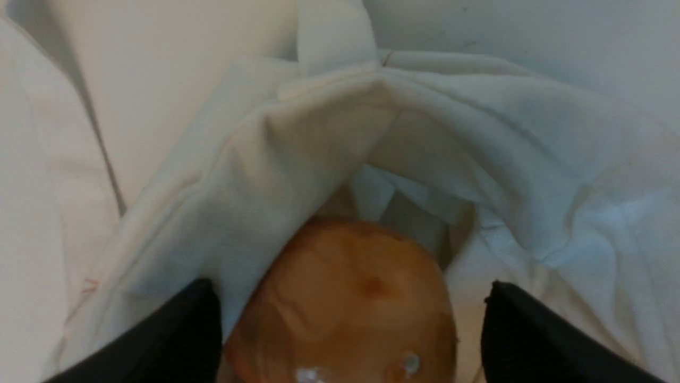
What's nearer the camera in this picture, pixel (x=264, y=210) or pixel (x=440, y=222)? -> pixel (x=264, y=210)
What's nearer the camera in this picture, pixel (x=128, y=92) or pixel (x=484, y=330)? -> pixel (x=484, y=330)
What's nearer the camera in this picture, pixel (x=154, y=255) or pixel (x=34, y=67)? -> pixel (x=154, y=255)
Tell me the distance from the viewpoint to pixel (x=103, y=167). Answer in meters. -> 0.191
